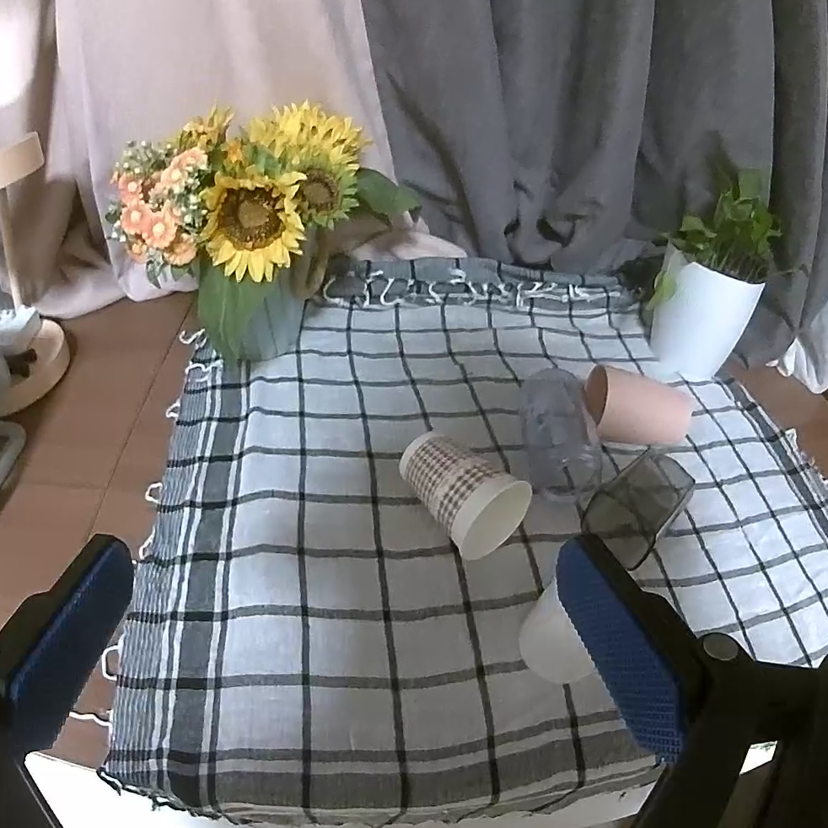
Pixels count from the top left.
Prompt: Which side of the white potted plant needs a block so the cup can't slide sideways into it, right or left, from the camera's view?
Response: Left

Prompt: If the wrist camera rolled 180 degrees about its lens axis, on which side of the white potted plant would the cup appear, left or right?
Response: Right

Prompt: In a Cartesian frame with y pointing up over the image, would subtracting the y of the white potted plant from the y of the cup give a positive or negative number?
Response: Negative

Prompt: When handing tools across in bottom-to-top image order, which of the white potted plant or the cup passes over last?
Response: The white potted plant

